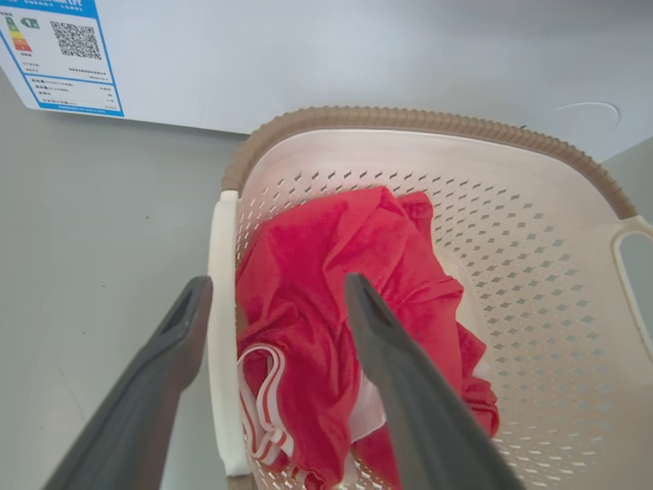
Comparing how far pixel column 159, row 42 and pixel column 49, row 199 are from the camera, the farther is pixel column 49, row 199.
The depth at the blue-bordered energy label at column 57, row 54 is 20.0cm.
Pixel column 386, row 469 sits 21.7cm from the camera.
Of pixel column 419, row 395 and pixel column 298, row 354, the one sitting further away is pixel column 298, row 354.
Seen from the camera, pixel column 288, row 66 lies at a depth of 23.7cm.
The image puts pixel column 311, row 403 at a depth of 21.4cm.
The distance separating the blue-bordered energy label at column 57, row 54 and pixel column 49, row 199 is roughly 11.9cm.
